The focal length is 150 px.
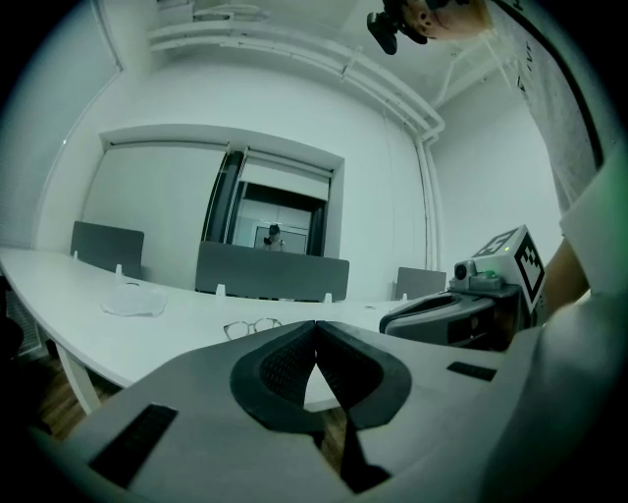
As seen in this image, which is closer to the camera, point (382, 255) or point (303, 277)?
point (303, 277)

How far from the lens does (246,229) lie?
1306mm

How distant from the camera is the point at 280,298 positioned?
0.739 metres

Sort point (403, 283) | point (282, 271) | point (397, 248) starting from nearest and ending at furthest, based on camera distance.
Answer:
point (282, 271)
point (403, 283)
point (397, 248)

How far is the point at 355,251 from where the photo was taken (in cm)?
101.5

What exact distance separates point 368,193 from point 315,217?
1.617 feet

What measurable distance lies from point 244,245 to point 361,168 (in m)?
1.233

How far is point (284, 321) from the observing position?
49.7cm

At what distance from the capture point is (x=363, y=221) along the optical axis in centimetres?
106.3

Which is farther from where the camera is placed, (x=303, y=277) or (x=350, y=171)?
(x=350, y=171)

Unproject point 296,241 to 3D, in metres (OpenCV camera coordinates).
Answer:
(-0.166, -0.092, 1.436)

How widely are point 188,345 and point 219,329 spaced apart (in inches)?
4.55

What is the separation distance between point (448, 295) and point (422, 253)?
1.561 metres

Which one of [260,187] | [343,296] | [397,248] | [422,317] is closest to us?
[422,317]

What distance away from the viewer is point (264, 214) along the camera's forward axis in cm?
136.9

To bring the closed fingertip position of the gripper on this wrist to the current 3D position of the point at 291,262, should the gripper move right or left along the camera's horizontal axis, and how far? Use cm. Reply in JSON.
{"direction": "left", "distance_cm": 12.2}

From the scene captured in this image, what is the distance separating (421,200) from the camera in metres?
1.431

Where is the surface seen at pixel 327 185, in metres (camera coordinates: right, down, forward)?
(0.116, -0.568, 1.222)

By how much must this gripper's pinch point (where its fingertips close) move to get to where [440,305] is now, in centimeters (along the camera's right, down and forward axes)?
(14.1, 1.1, 2.8)

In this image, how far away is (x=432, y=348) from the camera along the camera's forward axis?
52 millimetres

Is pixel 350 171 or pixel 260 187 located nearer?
pixel 350 171

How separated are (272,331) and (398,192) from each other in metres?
1.585

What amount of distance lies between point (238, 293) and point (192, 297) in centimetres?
21.7

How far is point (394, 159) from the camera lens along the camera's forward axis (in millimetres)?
1313

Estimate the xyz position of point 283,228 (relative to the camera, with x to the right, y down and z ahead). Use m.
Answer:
(-0.301, -0.217, 1.425)

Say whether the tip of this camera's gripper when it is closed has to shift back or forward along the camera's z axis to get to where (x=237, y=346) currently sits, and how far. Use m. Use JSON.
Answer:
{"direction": "back", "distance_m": 0.043}

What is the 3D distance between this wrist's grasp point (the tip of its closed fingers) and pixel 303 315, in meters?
0.517
